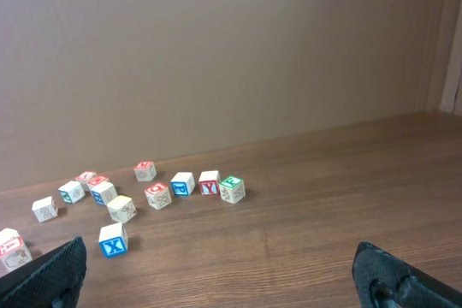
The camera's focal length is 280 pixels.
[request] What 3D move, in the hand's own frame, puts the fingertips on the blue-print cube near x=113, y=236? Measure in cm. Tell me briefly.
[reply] It's 14.2 cm left, 18.1 cm down and 21.4 cm forward.
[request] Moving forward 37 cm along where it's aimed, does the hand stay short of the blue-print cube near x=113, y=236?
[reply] no
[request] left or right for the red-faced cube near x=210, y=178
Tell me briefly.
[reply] Pretty sure it's left.
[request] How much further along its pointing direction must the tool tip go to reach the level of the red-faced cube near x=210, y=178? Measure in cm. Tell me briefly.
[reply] Approx. 33.2 cm.
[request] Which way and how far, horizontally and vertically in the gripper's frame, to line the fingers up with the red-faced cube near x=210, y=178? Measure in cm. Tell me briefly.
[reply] Move 1.9 cm left and 15.9 cm down.
